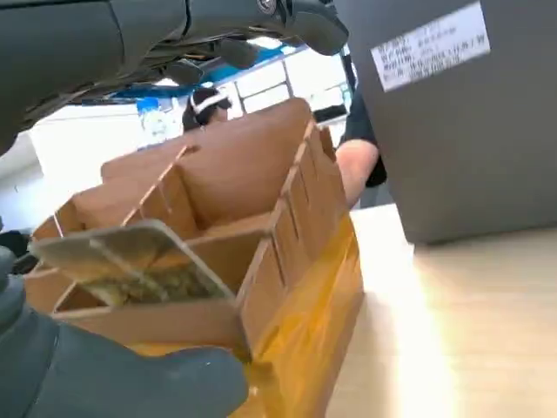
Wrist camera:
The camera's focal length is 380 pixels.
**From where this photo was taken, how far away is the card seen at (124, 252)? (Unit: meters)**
About 0.110m.

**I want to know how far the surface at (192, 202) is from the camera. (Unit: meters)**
About 0.260m.

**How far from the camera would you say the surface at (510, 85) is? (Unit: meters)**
About 0.234m.

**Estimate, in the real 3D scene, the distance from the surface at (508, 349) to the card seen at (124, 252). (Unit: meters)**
About 0.166m.

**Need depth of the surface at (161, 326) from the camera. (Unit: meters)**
About 0.131m.

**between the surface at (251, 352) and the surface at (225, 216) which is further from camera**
The surface at (225, 216).

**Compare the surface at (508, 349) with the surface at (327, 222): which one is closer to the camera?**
The surface at (508, 349).

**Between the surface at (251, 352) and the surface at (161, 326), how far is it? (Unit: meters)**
About 0.037m.

